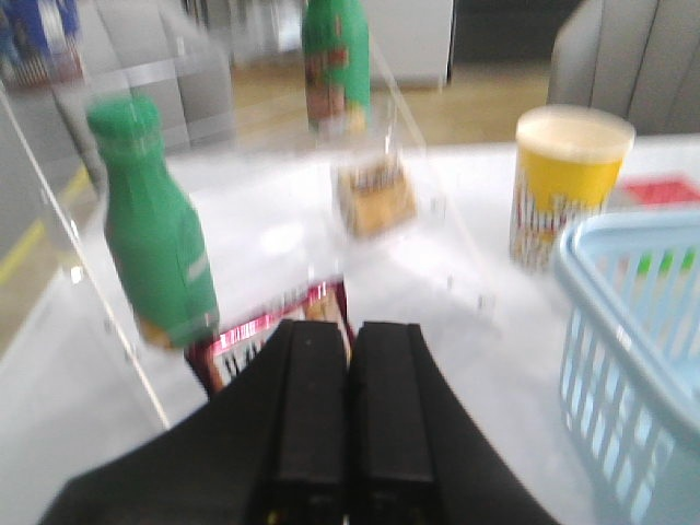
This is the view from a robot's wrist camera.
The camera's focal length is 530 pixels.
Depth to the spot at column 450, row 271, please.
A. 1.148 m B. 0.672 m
B.
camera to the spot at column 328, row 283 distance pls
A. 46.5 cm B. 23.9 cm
A.
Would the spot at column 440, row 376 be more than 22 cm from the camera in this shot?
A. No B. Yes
A.
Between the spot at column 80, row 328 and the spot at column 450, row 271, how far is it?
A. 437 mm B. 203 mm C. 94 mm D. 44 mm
A.
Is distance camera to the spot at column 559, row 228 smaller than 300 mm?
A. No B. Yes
A.
